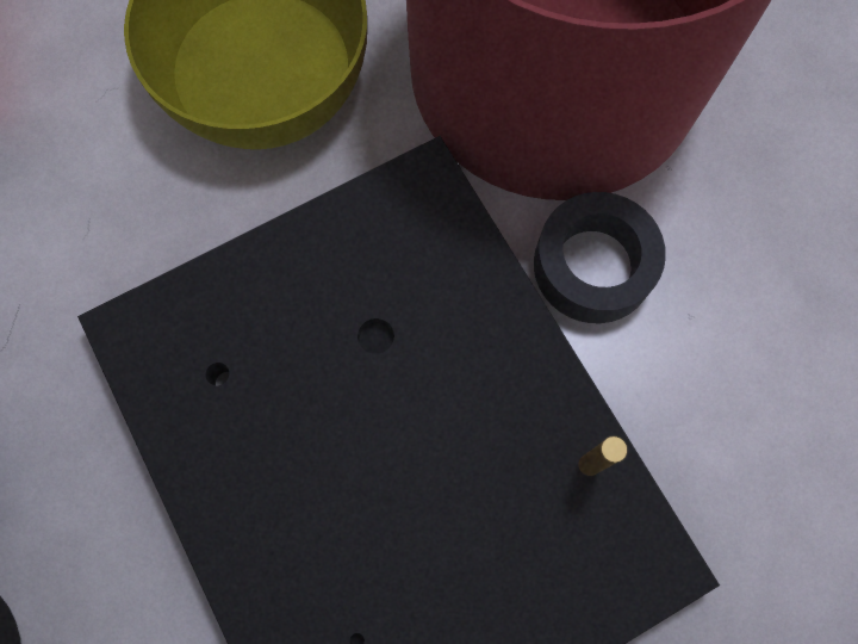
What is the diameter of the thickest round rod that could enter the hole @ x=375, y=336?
~0.015 m.

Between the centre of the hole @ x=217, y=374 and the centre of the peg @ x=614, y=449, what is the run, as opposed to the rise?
~0.148 m.

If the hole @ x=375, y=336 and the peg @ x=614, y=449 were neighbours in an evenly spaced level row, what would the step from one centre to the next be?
~0.097 m.

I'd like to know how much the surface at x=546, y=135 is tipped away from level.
~90 deg.

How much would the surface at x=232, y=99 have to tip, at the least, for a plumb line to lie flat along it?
~90 deg.

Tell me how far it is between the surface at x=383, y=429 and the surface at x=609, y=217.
~0.128 m.

